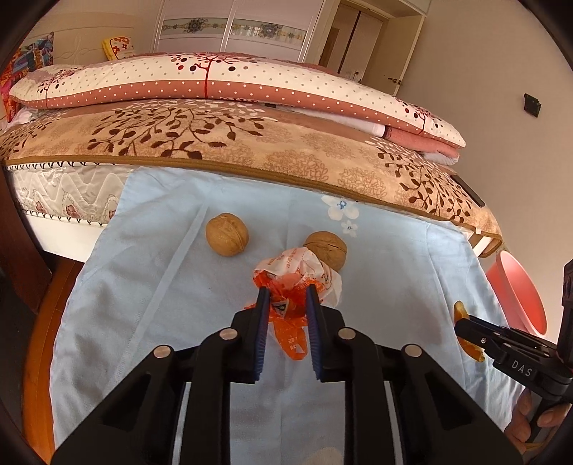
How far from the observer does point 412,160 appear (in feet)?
1.603

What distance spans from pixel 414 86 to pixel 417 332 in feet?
8.637

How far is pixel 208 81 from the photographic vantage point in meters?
0.402

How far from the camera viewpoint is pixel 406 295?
199 mm

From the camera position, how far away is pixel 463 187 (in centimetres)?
53.7

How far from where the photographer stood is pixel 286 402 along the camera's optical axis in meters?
0.109

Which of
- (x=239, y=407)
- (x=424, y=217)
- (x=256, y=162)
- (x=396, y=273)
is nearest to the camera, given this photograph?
(x=239, y=407)

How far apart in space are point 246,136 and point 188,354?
34.6 cm

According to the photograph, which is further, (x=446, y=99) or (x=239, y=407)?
(x=446, y=99)

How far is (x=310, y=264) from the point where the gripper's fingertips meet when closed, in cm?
2.3

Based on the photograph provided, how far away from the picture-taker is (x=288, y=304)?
130 mm

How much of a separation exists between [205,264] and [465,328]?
0.243 metres

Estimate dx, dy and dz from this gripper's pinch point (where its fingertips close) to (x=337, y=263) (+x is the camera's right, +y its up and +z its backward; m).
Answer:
(0.041, 0.013, -0.046)

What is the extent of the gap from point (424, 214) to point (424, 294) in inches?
10.88

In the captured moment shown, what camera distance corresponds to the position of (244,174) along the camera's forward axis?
1.051 ft

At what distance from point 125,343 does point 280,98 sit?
0.545 metres

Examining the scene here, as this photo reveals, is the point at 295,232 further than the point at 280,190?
No

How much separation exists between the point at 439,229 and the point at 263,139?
0.327 metres

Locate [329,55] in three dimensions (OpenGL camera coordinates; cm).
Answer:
(63.3, 269.8, -243.8)

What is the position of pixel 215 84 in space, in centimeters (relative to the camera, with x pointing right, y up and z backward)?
(-17.0, 35.7, -41.1)

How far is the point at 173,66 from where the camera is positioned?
36.7cm

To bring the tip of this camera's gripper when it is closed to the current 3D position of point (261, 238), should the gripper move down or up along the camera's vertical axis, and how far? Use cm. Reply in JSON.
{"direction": "up", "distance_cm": 3.3}

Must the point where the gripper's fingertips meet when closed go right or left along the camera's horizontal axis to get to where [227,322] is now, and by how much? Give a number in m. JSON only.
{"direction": "left", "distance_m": 0.041}

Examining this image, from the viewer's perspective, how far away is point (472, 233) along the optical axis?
487mm

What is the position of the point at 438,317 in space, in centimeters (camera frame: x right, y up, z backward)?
(16.5, -8.9, -18.8)

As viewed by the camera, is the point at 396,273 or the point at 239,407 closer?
the point at 239,407

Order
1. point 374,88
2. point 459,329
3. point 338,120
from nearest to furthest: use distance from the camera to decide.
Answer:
point 459,329 → point 338,120 → point 374,88
